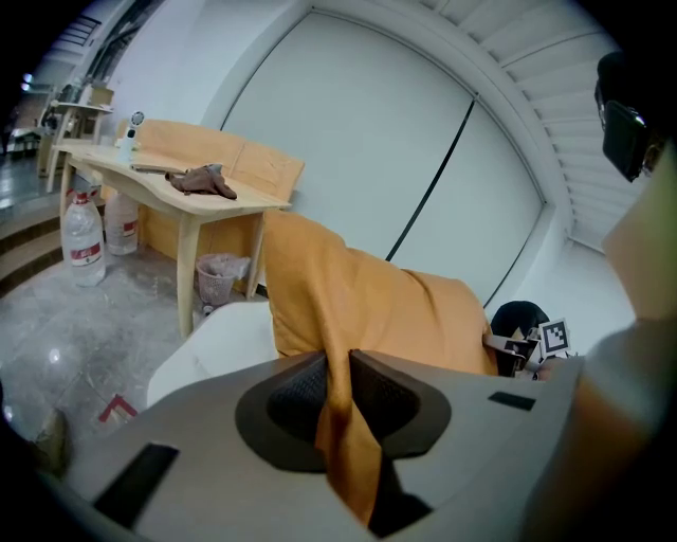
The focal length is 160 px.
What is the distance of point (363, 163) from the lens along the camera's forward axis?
104.0cm

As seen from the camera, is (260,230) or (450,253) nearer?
(260,230)

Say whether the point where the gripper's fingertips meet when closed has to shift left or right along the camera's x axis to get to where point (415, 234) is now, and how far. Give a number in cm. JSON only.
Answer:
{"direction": "right", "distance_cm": 67.0}

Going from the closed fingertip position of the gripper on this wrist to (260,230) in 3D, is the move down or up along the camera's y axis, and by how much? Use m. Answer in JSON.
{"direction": "up", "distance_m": 0.314}

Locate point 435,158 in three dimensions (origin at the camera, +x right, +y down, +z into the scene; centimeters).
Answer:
(80.8, -94.5, 101.3)

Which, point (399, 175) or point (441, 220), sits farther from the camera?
point (441, 220)

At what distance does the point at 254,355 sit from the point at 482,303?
2.51m

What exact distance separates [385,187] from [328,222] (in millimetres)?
522

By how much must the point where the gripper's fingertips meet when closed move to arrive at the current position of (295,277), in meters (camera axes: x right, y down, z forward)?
(-0.036, -0.051, 0.001)

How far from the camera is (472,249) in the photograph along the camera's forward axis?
4.397 feet

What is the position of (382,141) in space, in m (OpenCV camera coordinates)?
(0.347, -0.992, 0.969)

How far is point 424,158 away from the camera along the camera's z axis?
101.7 centimetres

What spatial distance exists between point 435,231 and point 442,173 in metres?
0.51

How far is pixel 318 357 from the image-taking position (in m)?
0.09

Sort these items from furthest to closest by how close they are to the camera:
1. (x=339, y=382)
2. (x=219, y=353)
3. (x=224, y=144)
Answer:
1. (x=224, y=144)
2. (x=219, y=353)
3. (x=339, y=382)

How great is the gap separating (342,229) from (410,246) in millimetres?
616

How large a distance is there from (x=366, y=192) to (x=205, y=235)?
119.2 cm

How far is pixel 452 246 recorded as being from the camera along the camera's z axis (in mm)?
1321

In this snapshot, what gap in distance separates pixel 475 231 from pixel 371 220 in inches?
43.13

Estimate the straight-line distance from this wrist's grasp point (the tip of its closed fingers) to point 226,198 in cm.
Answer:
43.2

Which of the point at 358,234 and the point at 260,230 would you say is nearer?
the point at 260,230

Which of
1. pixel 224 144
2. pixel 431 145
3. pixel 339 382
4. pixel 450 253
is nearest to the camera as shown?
pixel 339 382

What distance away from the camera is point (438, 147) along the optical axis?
0.97 m

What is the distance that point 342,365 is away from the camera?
0.312 feet

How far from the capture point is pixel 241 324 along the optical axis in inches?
16.31

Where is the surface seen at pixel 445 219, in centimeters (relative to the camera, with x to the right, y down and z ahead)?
(97.4, -48.5, 121.9)

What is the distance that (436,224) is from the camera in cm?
123.6
